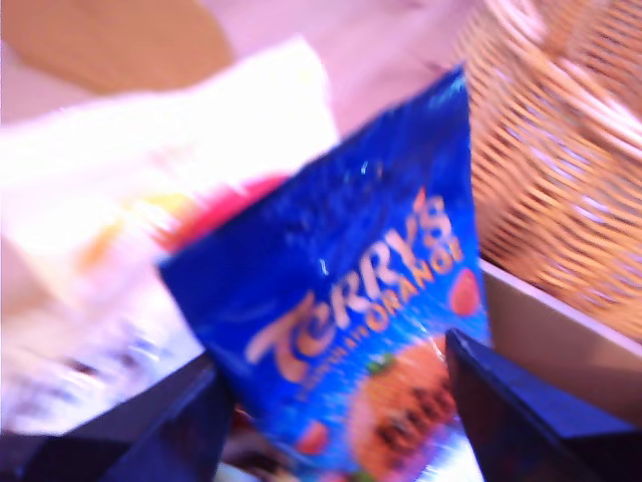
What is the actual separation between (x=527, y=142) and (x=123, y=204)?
161mm

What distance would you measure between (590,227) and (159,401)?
0.584 feet

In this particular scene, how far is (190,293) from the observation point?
3.39 inches

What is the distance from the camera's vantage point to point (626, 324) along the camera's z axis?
0.213 m

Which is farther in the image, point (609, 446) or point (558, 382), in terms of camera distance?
point (558, 382)

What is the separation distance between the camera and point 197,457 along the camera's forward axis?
0.100 metres

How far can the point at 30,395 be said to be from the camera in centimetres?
11.9

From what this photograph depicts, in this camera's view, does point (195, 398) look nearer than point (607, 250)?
Yes

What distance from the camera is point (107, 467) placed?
6.9 centimetres

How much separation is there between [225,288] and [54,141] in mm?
80

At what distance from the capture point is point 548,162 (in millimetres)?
190

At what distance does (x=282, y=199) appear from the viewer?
0.293ft

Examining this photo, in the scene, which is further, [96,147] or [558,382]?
[558,382]

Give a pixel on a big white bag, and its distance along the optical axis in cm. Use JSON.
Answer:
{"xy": [151, 181], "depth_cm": 14.8}

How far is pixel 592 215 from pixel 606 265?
0.025 m

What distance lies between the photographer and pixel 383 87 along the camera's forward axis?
1.189 feet

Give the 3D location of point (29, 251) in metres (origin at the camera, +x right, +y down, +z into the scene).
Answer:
(-0.081, 0.001, 0.125)

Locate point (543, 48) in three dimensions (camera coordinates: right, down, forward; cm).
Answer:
(8.4, -7.8, 17.9)
